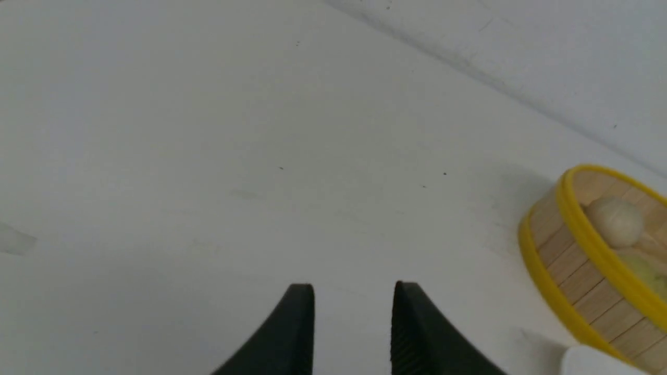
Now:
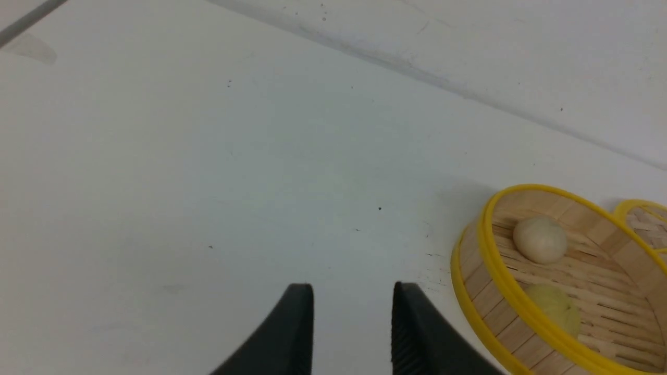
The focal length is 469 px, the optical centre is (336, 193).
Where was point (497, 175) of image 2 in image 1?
[557, 169]
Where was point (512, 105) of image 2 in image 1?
[565, 118]
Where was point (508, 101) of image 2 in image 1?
[561, 113]
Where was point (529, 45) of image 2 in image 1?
[590, 55]
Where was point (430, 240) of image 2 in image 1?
[498, 209]
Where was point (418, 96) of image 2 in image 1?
[476, 89]
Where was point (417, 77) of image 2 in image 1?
[473, 76]
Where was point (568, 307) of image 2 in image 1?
[656, 278]
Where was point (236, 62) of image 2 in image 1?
[305, 24]
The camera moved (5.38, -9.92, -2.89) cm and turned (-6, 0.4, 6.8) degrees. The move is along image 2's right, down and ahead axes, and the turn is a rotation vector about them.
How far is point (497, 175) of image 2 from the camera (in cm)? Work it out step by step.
Same point in image 1: (557, 169)
Lens distortion: small
Without the rotation = (557, 169) rotated by (6, -0.4, -6.8) degrees = (549, 93)
Shift in y = 93 - 175 = -82 px
Pixels from centre = 93 - 193 = -100 px
Depth = (focal length * move down - pixels from centre * move ahead) / shift = (469 * (-9.92) - (-100) * (-2.89)) / (-82) = (-4652.48 - 289) / (-82) = -4941.48 / (-82) = 60.3 cm
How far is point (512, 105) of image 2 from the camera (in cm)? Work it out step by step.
Same point in image 1: (565, 118)
Lens distortion: small
Without the rotation = (565, 118) rotated by (6, -0.4, -6.8) degrees = (553, 40)
Shift in y = 40 - 105 = -65 px
Pixels from centre = 40 - 193 = -153 px
Depth = (focal length * move down - pixels from centre * move ahead) / shift = (469 * (-9.92) - (-153) * (-2.89)) / (-65) = (-4652.48 - 442.17) / (-65) = -5094.65 / (-65) = 78.4 cm
